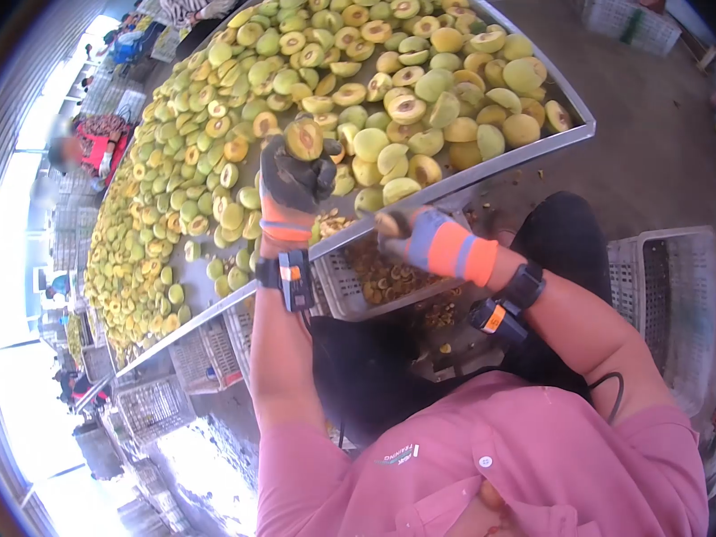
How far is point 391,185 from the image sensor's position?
38.3cm

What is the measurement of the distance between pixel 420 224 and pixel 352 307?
423 mm

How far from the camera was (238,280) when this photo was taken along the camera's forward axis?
57.4 centimetres

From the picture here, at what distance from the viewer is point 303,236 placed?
0.337m

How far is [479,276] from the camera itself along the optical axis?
0.885 ft

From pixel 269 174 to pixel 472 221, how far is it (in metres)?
0.658

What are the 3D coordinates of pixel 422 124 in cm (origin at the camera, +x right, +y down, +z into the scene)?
(10.3, -24.2, 40.5)

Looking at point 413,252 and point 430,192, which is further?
point 430,192

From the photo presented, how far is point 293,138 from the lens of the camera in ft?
0.979

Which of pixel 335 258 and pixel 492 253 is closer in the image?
pixel 492 253

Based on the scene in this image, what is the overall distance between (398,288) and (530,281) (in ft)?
1.717

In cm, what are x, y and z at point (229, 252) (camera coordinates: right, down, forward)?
(-31.6, -4.2, 62.4)

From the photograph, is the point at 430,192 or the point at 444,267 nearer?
the point at 444,267

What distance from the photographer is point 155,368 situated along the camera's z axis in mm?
1640

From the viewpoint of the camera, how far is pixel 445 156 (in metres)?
0.405

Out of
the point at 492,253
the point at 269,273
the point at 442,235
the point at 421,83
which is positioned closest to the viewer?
the point at 492,253

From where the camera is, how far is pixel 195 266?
2.275ft

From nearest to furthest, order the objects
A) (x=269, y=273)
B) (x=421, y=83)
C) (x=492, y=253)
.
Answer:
(x=492, y=253) → (x=269, y=273) → (x=421, y=83)

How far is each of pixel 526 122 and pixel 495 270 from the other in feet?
0.801

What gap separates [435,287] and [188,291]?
2.276 feet

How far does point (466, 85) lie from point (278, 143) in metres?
0.290

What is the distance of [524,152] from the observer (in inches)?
12.34

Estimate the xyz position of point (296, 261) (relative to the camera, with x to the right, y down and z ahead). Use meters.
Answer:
(-0.066, -0.008, 0.291)
